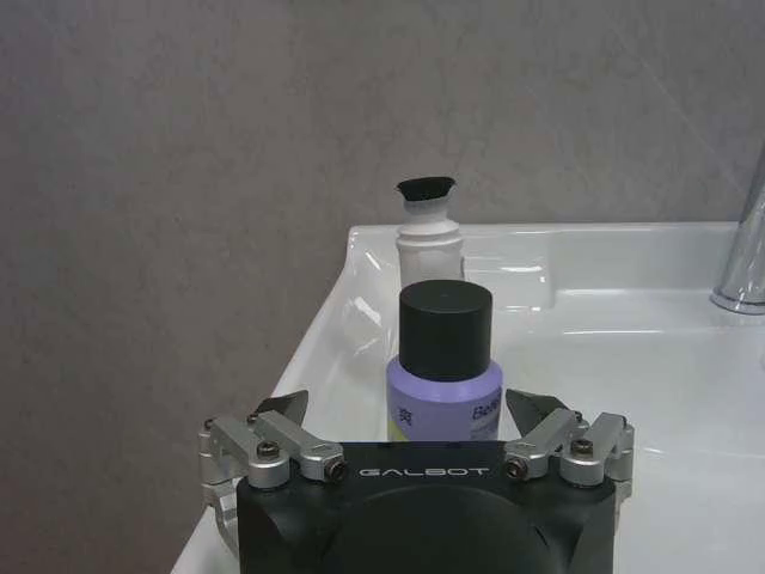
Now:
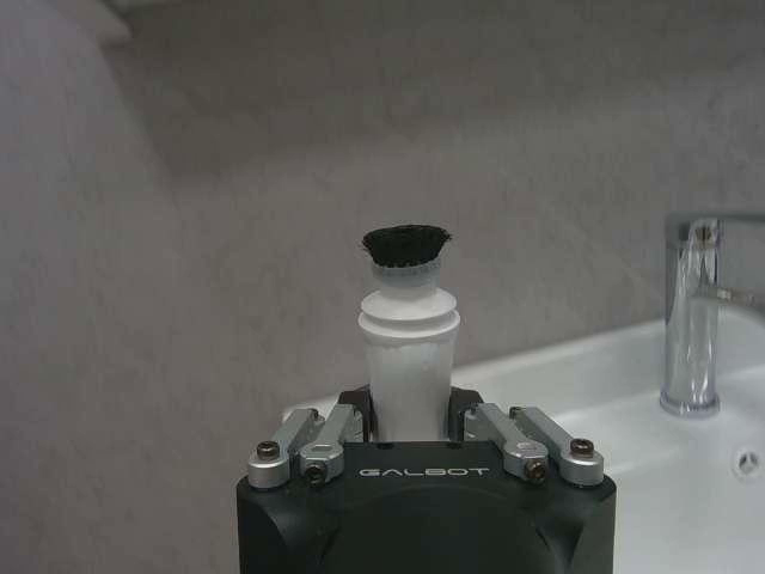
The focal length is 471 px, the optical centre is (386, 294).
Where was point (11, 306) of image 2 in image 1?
[143, 81]
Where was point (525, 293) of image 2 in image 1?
[603, 163]
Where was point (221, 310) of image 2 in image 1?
[315, 119]
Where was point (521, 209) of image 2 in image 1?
[623, 73]
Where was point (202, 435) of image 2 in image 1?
[279, 233]
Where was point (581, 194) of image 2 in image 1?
[693, 68]
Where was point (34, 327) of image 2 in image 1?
[159, 103]
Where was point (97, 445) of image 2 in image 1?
[193, 221]
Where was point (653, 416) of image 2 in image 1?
[698, 305]
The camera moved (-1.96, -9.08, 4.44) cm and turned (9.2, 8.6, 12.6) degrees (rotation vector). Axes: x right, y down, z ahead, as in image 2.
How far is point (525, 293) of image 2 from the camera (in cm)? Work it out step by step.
Same point in image 1: (603, 163)
Lens distortion: small
Corrected for the turn = (603, 163) rotated by (-9.2, -8.6, -12.6) degrees = (494, 213)
Shift in y = 213 - 293 = -80 px
Pixels from centre = 213 - 294 = -81 px
Depth = (focal length * move down - pixels from centre * move ahead) / shift = (471 * (-9.08) - (-81) * 4.44) / (-80) = (-4276.68 - (-359.64)) / (-80) = -3917.04 / (-80) = 49.0 cm
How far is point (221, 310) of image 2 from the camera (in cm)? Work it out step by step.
Same point in image 1: (315, 119)
Lens distortion: small
Corrected for the turn = (315, 119) rotated by (-9.2, -8.6, -12.6) degrees = (217, 222)
Shift in y = 222 - 310 = -88 px
Pixels from centre = 222 - 294 = -72 px
Depth = (focal length * move down - pixels from centre * move ahead) / shift = (471 * (-9.08) - (-72) * 4.44) / (-88) = (-4276.68 - (-319.68)) / (-88) = -3957 / (-88) = 45.0 cm
